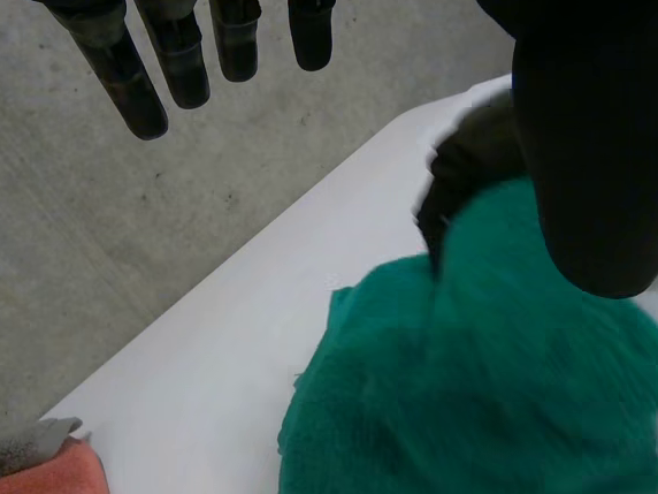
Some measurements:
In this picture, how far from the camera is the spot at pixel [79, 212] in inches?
23.8

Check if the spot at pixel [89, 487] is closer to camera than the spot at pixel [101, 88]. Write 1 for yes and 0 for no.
1

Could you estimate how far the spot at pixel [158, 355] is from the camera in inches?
21.2

